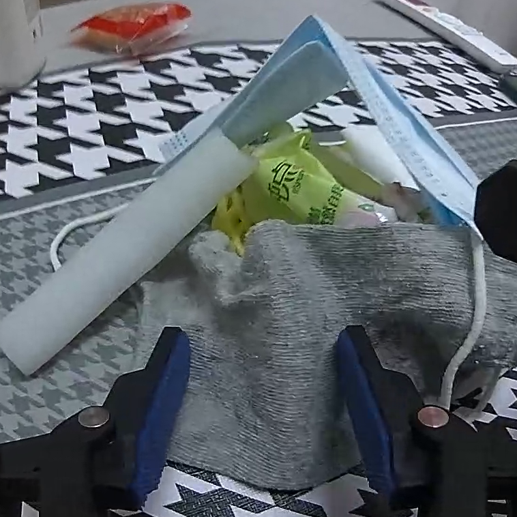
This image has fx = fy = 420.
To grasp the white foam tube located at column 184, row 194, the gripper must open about 21 millimeters.
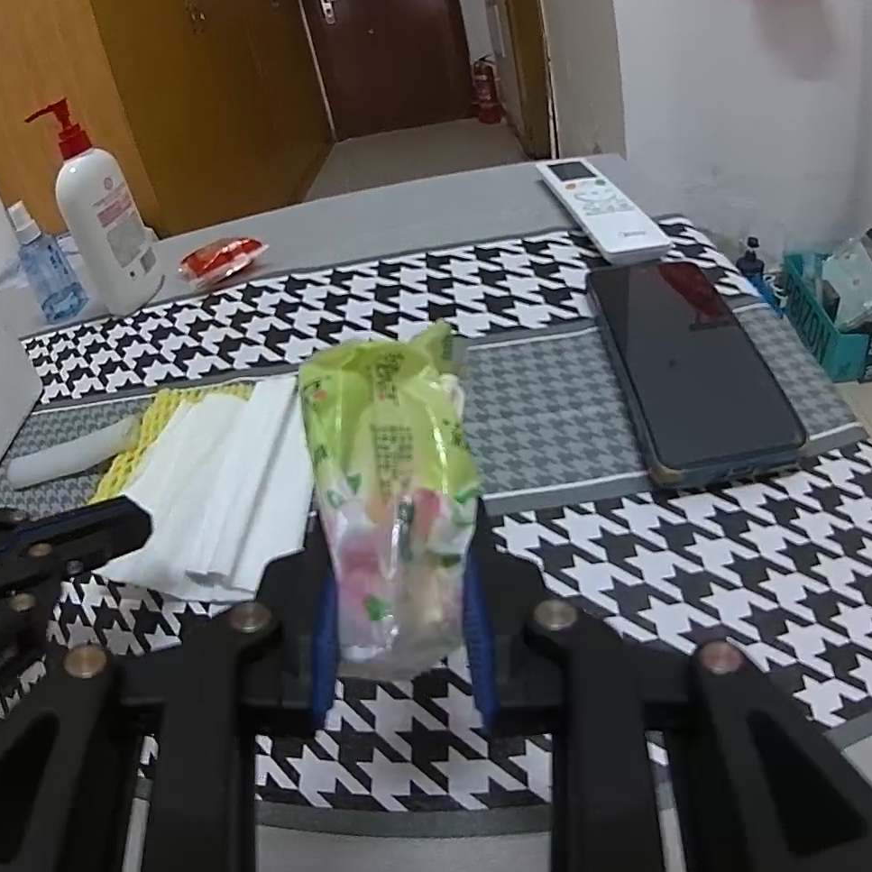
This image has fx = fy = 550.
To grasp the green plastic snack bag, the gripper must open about 33 millimeters.
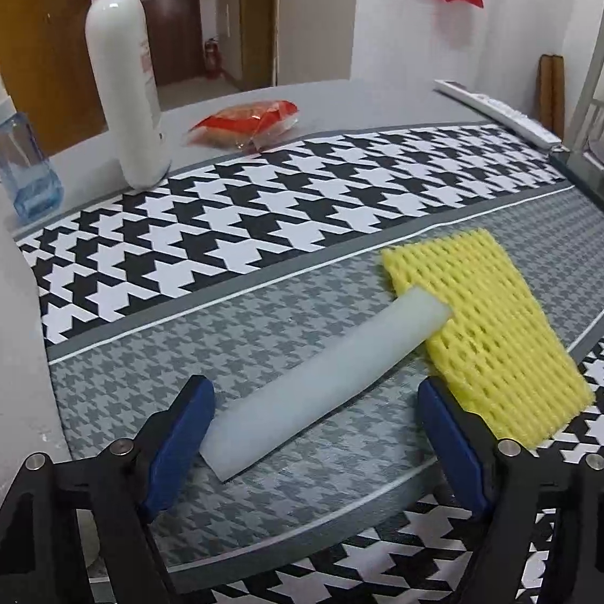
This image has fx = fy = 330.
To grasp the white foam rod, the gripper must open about 20 millimeters.
